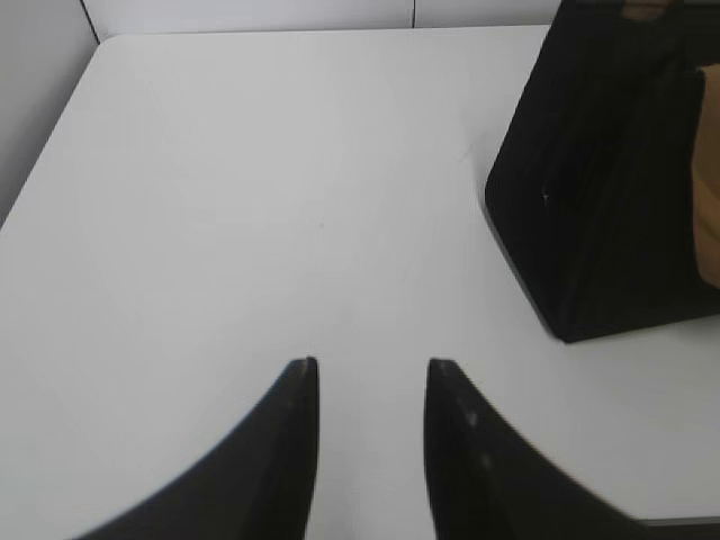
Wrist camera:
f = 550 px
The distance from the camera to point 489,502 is 69 millimeters.
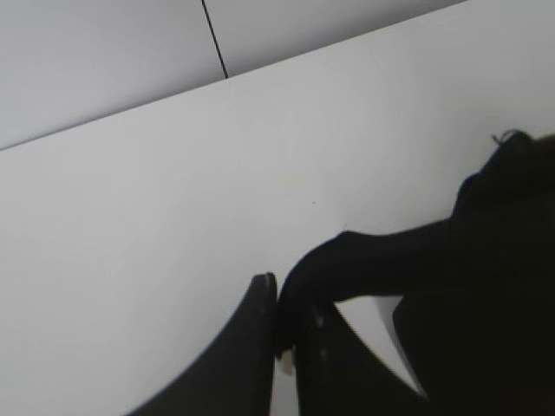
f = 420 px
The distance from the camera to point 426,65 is 411 millimeters.
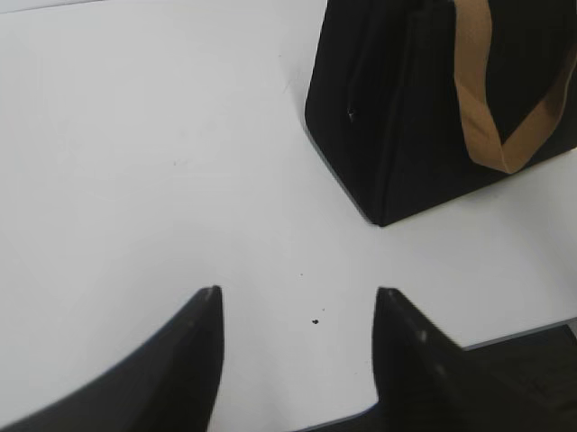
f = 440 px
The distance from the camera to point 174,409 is 78 millimeters.
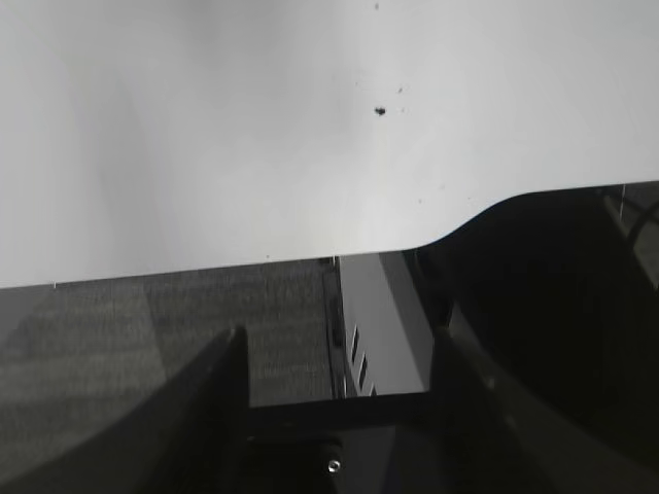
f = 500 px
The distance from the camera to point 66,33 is 203 millimeters.
